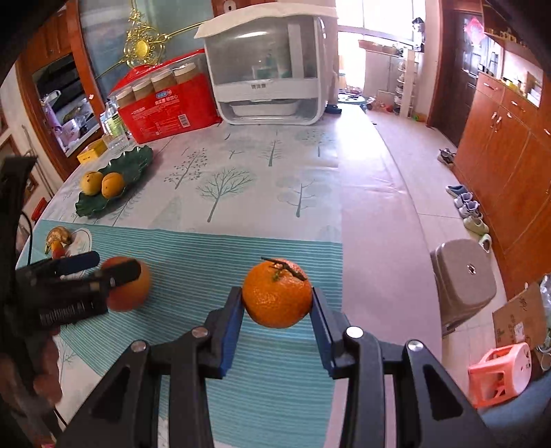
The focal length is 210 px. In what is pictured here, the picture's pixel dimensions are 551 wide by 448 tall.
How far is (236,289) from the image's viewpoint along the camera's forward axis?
0.116 meters

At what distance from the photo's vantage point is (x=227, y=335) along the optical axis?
0.081 meters

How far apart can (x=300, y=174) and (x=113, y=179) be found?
35.8 cm

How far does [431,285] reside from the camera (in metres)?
0.186

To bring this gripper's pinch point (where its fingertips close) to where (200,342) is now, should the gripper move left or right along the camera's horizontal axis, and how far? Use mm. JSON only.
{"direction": "left", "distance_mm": 30}

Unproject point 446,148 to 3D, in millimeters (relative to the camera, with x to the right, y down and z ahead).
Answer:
(1768, -917, 1499)

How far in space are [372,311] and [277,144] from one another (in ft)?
1.072

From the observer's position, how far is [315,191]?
28.5 centimetres

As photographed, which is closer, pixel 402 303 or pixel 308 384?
pixel 308 384

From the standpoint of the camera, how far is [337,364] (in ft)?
0.215

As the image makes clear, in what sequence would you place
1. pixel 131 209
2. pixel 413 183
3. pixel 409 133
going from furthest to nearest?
pixel 409 133, pixel 413 183, pixel 131 209

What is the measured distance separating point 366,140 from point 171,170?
39.8 cm

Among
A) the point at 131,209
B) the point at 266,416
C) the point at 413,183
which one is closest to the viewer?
the point at 266,416

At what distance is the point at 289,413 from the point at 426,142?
2.563 metres

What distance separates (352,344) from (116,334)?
0.263 metres

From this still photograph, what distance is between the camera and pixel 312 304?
108 mm

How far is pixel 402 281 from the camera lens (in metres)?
0.195

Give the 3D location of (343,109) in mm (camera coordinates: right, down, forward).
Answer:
(184, -350, 481)

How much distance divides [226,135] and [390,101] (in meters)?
2.912

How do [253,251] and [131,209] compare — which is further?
[131,209]

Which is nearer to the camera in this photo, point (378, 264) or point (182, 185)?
point (378, 264)

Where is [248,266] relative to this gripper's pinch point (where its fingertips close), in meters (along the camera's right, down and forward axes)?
(-0.031, -0.004, 0.097)

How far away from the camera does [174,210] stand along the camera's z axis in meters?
0.295

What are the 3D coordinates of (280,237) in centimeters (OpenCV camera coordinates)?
(0.5, 0.1, 24.4)

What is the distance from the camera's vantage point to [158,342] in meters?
0.179

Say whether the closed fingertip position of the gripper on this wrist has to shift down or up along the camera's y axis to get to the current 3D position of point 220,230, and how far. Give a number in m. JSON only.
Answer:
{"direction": "up", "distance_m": 0.044}

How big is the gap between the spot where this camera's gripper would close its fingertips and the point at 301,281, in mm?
28
